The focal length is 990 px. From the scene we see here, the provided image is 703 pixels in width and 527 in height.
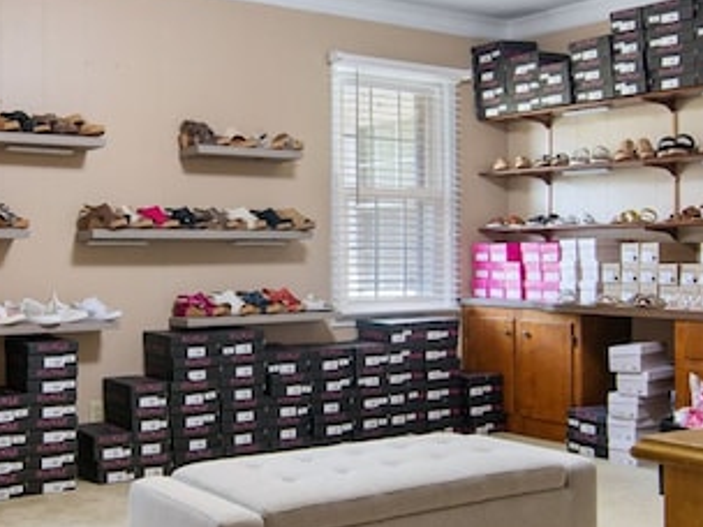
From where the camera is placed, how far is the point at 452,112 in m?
6.98

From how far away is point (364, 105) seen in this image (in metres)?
6.57

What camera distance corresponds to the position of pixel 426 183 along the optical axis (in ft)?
22.7

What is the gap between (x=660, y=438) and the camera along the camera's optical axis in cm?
158

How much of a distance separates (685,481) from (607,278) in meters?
4.67

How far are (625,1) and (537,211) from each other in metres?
1.51

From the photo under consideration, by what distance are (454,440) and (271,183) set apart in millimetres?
2780

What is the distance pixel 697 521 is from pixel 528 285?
513 centimetres

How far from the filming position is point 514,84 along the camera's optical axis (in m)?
6.77

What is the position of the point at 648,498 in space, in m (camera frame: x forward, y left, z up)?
(4.78, -1.37, -1.09)

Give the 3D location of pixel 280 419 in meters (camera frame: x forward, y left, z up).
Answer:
(5.49, 0.39, -0.86)

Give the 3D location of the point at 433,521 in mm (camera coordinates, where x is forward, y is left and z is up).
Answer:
(3049, -244, -780)

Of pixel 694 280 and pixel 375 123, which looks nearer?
pixel 694 280

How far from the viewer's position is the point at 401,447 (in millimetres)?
3591

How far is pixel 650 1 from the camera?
6.33m

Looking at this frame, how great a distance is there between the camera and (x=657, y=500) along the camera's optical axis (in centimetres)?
480

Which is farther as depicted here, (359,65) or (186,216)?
(359,65)

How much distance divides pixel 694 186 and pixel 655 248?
583mm

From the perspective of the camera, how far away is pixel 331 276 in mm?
6351

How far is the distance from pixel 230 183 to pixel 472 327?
1.98 metres

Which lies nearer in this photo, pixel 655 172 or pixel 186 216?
pixel 186 216
